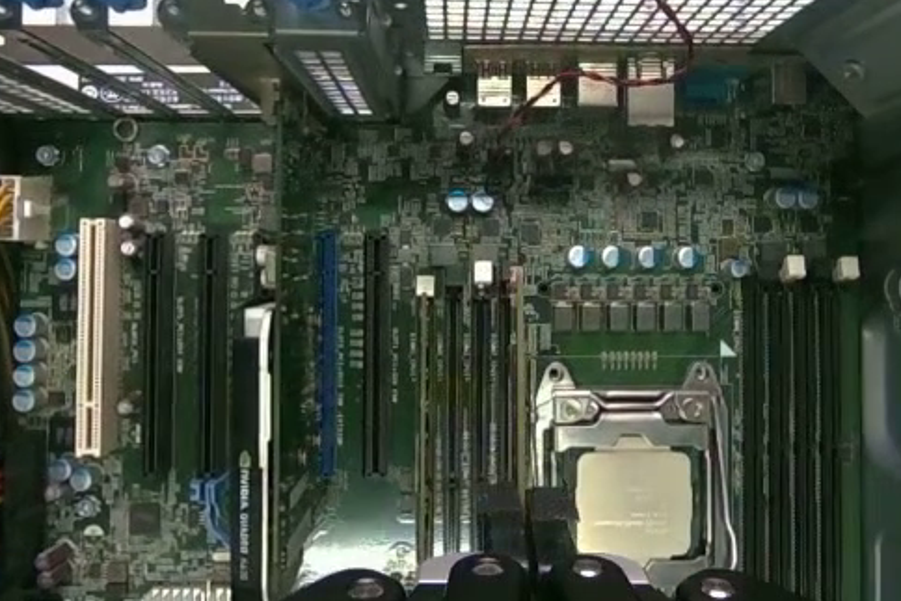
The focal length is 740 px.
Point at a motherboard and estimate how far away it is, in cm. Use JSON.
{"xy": [576, 298], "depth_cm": 28.2}
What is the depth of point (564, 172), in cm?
28.3
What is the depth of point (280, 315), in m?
0.210
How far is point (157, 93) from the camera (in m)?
0.240
